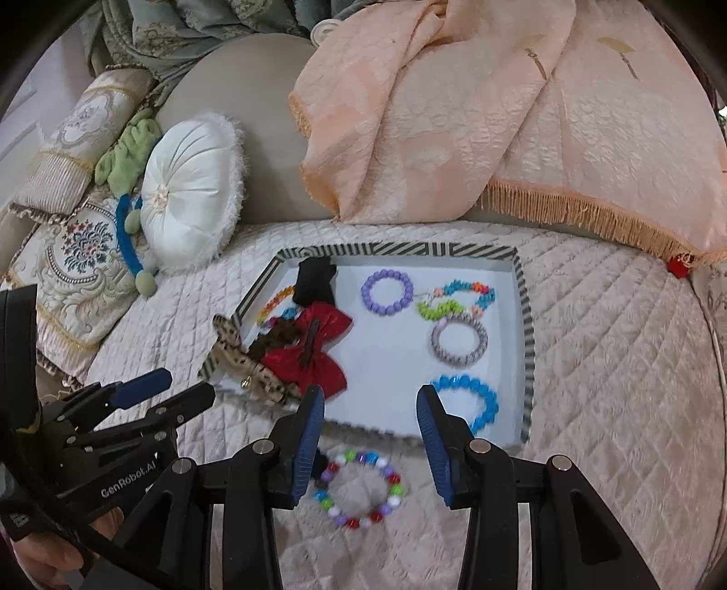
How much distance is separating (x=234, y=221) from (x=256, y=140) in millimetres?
191

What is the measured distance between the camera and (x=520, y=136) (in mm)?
262

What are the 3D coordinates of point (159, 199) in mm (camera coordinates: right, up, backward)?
(-479, 285, -476)

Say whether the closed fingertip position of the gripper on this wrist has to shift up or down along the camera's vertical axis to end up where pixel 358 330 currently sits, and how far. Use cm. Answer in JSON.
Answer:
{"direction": "up", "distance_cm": 2.8}

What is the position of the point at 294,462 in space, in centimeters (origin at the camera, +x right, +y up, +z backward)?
(-2.1, -4.1, -7.3)

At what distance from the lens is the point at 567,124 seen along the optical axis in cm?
21.9

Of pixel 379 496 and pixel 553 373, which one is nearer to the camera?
pixel 379 496

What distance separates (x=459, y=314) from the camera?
275 mm

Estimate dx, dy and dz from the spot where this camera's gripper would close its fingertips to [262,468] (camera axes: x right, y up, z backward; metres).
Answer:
(-0.030, -0.005, 0.061)

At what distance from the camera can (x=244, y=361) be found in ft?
0.943

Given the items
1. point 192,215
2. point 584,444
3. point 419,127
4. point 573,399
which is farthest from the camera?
point 192,215

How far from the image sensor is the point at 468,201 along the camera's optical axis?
357mm

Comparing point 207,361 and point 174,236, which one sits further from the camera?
point 174,236

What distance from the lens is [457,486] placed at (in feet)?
0.212

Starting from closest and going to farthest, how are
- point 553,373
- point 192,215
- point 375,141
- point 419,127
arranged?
point 553,373 → point 419,127 → point 375,141 → point 192,215

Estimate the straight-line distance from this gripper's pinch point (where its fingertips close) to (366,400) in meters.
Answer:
0.125

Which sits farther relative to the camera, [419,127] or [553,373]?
[419,127]

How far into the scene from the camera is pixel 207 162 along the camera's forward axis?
1.386 feet

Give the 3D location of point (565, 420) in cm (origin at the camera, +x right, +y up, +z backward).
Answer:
(17.2, -8.5, -18.5)

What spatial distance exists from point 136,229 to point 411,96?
74.4 cm

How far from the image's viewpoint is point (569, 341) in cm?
23.1

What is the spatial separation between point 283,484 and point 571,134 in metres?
0.437

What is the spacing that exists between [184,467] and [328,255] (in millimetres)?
349

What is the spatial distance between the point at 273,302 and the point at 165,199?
1.395 feet

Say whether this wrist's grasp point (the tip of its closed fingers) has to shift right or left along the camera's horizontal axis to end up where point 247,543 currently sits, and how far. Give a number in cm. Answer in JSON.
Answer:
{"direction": "left", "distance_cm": 2.6}

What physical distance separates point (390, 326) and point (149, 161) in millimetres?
720

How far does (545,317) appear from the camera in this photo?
0.257 meters
